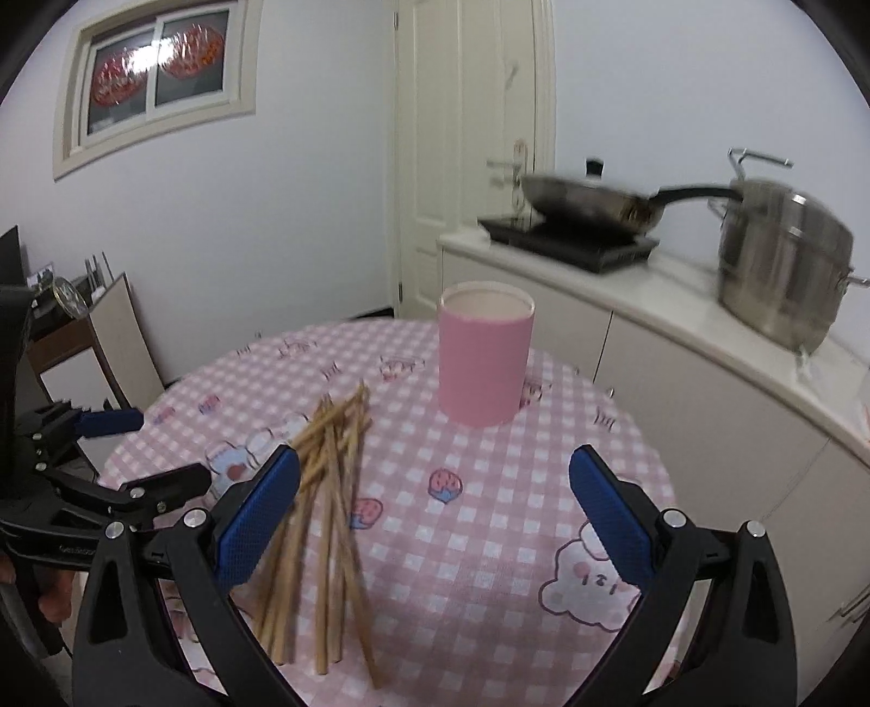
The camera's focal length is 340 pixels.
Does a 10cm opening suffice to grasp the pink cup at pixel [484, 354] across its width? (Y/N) Y
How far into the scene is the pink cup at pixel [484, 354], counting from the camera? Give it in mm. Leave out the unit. 261
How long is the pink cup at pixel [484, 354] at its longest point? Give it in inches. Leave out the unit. 5.3
